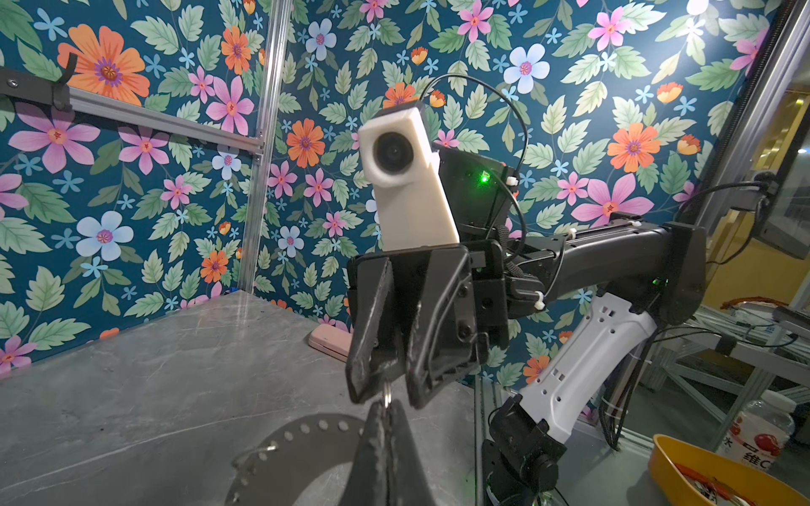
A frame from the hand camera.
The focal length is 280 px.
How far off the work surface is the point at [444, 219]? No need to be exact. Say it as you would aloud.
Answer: Thirty-eight centimetres
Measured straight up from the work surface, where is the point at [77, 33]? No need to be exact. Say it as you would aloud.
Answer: Forty-eight centimetres
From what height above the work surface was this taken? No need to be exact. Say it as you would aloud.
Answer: Thirty-nine centimetres
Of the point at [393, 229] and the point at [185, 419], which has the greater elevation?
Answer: The point at [393, 229]
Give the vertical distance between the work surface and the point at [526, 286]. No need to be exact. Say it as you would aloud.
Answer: Thirty-four centimetres
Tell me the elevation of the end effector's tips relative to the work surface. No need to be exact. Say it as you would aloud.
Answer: Thirty-two centimetres
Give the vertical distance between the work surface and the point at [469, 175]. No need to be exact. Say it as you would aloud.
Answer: Forty-one centimetres
